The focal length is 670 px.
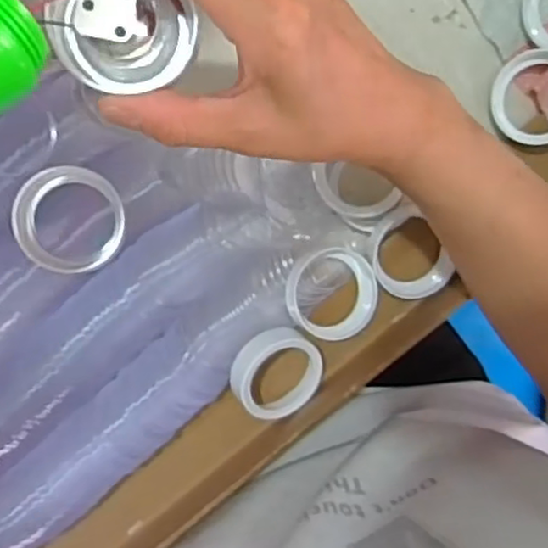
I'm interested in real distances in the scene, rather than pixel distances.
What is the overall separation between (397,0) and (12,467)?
1.136ft

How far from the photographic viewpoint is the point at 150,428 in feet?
1.26

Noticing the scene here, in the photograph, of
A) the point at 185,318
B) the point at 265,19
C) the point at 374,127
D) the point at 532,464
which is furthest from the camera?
the point at 185,318

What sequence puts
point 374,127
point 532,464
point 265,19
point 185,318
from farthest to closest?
point 185,318
point 532,464
point 374,127
point 265,19

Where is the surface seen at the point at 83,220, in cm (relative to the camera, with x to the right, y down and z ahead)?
(-10.1, -2.8, 37.0)

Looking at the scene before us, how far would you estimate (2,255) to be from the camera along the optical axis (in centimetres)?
37.6

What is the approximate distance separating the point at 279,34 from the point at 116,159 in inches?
6.86

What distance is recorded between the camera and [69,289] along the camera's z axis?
37.9 centimetres

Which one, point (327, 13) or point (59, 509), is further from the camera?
point (59, 509)

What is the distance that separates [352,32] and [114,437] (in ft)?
0.82

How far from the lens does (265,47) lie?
0.749ft

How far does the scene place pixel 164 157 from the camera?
0.38m

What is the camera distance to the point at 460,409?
458 millimetres

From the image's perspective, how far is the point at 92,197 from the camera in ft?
1.21

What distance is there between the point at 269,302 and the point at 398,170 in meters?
0.14

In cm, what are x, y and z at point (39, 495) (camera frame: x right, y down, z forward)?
(-12.8, 12.2, 37.7)

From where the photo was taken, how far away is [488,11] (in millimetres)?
398

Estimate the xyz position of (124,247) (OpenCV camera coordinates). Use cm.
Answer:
(-8.1, -1.4, 37.8)

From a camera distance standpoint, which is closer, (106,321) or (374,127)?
(374,127)

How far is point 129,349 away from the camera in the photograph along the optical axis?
38.8 centimetres

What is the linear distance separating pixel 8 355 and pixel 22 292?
0.116 feet

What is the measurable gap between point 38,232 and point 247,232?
0.364ft

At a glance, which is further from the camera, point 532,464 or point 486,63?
point 486,63
